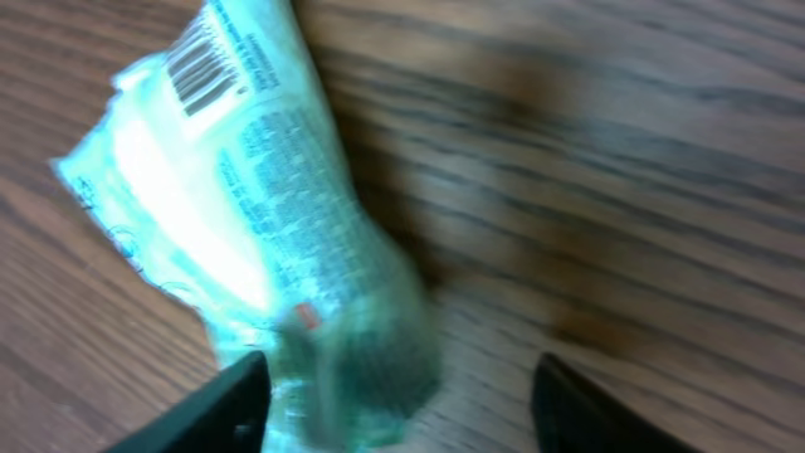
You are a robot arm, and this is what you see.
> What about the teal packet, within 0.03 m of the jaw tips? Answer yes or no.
no
